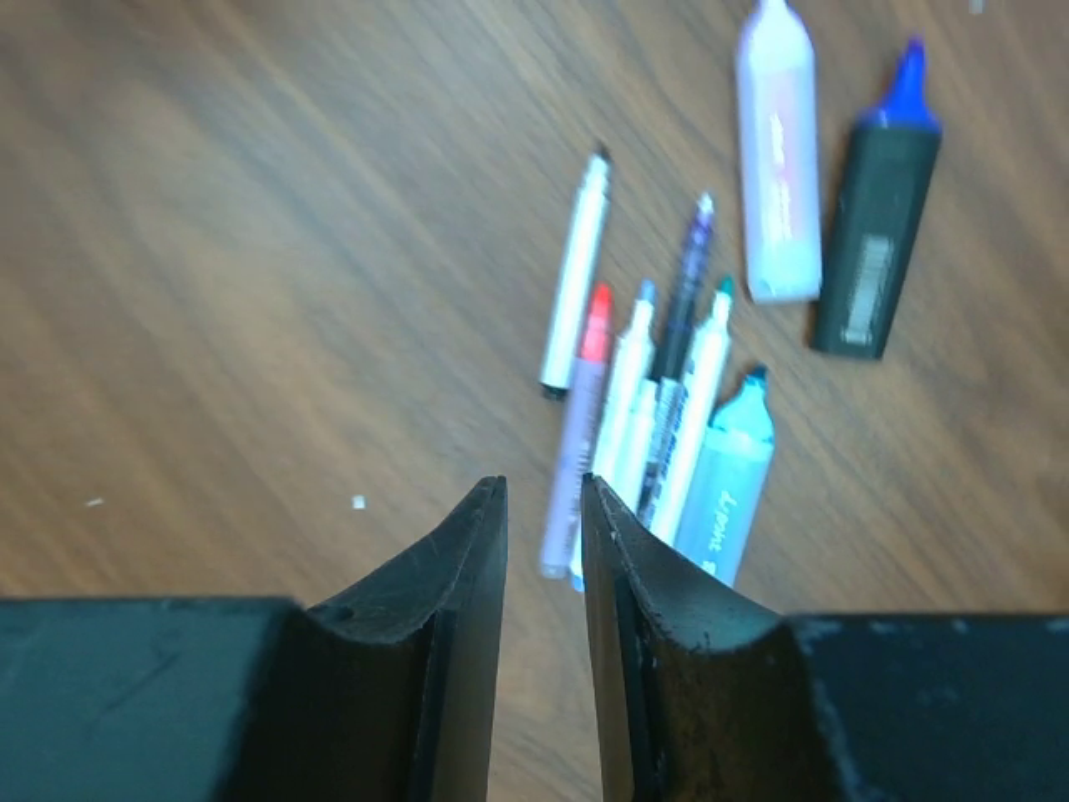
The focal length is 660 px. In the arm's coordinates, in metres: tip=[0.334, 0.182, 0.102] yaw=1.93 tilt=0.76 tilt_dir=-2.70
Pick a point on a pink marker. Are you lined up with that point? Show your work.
Pink marker: pixel (774, 59)
Going straight down, the gripper lands at: (562, 433)
Gap right in the image ≈ 0.066 m
Gap up in the image ≈ 0.121 m
Image right, in the arm's axes = (cos(yaw), sin(yaw)) = (cos(1.93), sin(1.93)) = (-0.352, 0.936)
Image up, in the arm's axes = (-sin(yaw), cos(yaw)) = (-0.936, -0.352)
Move = gap right * image right + gap up * image up = 0.066 * (-0.352, 0.936) + 0.121 * (-0.936, -0.352) = (-0.136, 0.019) m
Goal = tip + move = (0.334, 0.182) + (-0.136, 0.019) = (0.198, 0.201) m
Length of the move = sqrt((-0.136)^2 + 0.019^2) = 0.137 m
Lined up (within 0.02 m)? 0.137 >= 0.02, so no
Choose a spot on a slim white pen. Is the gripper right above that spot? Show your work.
Slim white pen: pixel (632, 360)
Going straight down, the gripper lands at: (562, 433)
Gap right in the image ≈ 0.023 m
Gap up in the image ≈ 0.025 m
Image right, in the arm's axes = (cos(yaw), sin(yaw)) = (cos(1.93), sin(1.93)) = (-0.352, 0.936)
Image up, in the arm's axes = (-sin(yaw), cos(yaw)) = (-0.936, -0.352)
Move = gap right * image right + gap up * image up = 0.023 * (-0.352, 0.936) + 0.025 * (-0.936, -0.352) = (-0.031, 0.013) m
Goal = tip + move = (0.334, 0.182) + (-0.031, 0.013) = (0.303, 0.195) m
Length of the move = sqrt((-0.031)^2 + 0.013^2) = 0.034 m
Lined up (within 0.02 m)? 0.034 >= 0.02, so no
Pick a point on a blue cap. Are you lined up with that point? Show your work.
Blue cap: pixel (904, 107)
Going straight down, the gripper lands at: (562, 433)
Gap right in the image ≈ 0.105 m
Gap up in the image ≈ 0.105 m
Image right, in the arm's axes = (cos(yaw), sin(yaw)) = (cos(1.93), sin(1.93)) = (-0.352, 0.936)
Image up, in the arm's axes = (-sin(yaw), cos(yaw)) = (-0.936, -0.352)
Move = gap right * image right + gap up * image up = 0.105 * (-0.352, 0.936) + 0.105 * (-0.936, -0.352) = (-0.135, 0.061) m
Goal = tip + move = (0.334, 0.182) + (-0.135, 0.061) = (0.199, 0.243) m
Length of the move = sqrt((-0.135)^2 + 0.061^2) = 0.148 m
Lined up (within 0.02 m)? 0.148 >= 0.02, so no
